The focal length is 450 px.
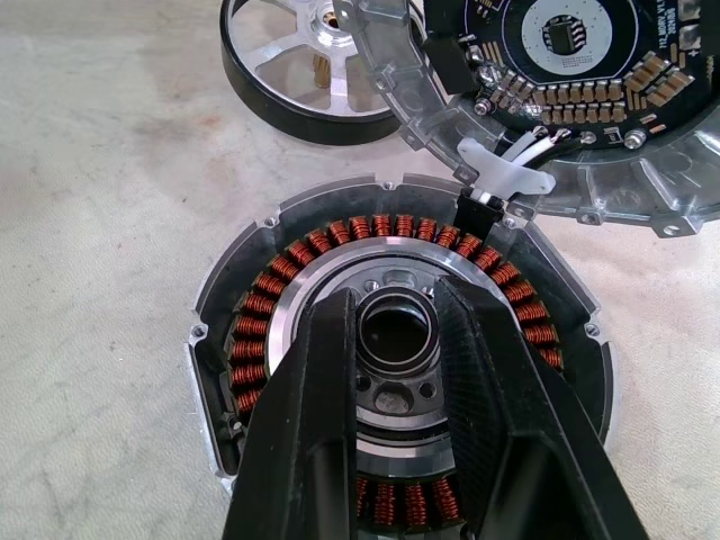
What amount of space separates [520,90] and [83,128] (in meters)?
0.166

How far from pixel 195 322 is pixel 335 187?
52mm

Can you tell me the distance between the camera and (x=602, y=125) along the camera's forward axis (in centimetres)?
9.2

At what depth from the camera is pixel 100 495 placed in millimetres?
104

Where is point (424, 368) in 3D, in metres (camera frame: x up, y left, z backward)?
(-0.022, -0.016, -0.100)

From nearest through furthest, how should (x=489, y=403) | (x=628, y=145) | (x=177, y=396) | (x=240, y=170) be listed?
(x=489, y=403) < (x=628, y=145) < (x=177, y=396) < (x=240, y=170)

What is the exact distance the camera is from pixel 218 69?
0.194 meters

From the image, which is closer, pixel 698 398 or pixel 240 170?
pixel 698 398

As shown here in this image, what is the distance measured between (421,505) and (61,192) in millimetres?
156

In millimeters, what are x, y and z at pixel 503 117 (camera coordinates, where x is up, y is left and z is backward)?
(36, -35, -103)

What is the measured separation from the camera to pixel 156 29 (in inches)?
8.34

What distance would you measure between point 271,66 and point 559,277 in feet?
0.421

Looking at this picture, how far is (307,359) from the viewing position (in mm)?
67

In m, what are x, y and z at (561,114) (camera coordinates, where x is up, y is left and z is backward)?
(0.034, -0.045, -0.094)

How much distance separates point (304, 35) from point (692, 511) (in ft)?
0.605

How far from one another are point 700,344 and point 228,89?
0.192 m

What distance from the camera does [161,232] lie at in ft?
0.481

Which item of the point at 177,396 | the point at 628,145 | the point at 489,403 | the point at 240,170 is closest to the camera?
the point at 489,403

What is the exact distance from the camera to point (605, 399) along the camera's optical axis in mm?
94

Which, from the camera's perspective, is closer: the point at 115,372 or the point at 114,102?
the point at 115,372

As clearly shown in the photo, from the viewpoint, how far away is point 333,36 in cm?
16.5

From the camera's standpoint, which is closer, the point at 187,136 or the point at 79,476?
the point at 79,476

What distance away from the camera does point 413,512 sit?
0.086 m
